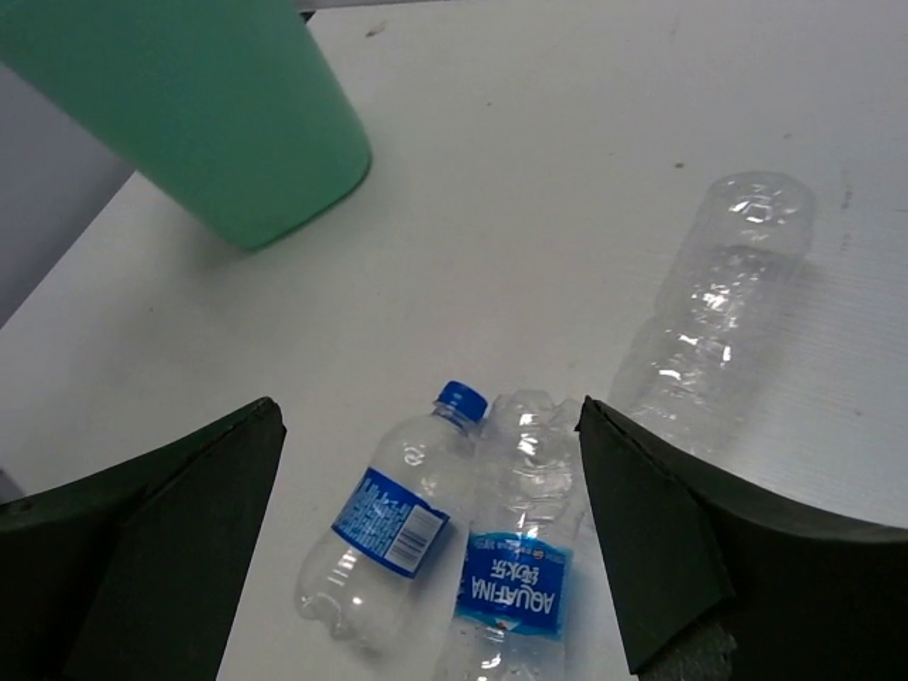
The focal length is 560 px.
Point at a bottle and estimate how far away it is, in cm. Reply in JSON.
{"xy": [361, 568], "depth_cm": 30.5}
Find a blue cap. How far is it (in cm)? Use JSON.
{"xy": [458, 396], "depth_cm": 34.6}
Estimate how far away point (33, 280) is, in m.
0.74
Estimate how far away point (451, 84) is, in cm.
58.0
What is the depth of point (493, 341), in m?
0.40
